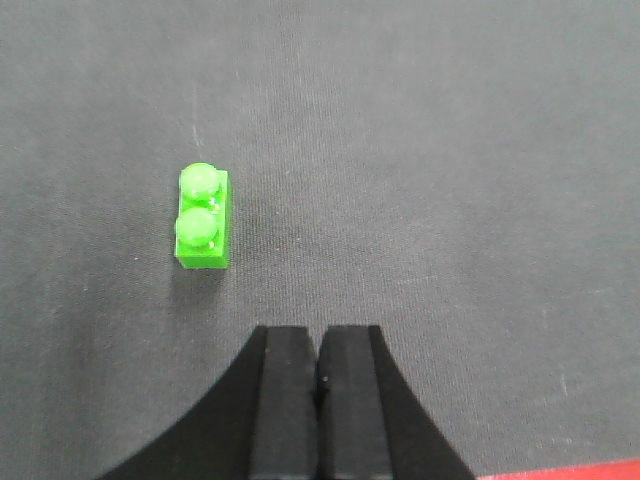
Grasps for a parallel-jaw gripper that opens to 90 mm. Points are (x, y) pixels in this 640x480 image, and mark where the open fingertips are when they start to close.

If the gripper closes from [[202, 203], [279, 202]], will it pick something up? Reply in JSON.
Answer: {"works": false, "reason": "finger_hits_object"}

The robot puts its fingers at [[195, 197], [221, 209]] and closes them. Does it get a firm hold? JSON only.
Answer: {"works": false, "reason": "too_narrow"}

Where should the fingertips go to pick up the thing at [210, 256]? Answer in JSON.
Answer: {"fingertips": [[164, 218], [242, 218]]}

